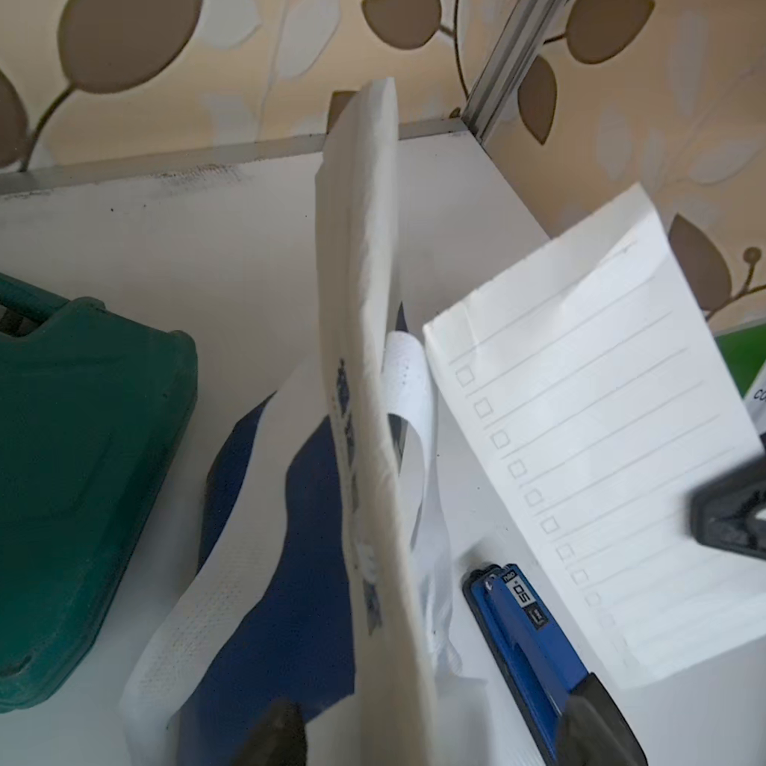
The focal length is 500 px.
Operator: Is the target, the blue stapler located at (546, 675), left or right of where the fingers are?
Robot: right
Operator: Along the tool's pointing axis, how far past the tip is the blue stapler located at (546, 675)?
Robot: 0.165 m
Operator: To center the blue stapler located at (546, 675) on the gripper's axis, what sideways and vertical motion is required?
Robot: right: 0.074 m and down: 0.187 m
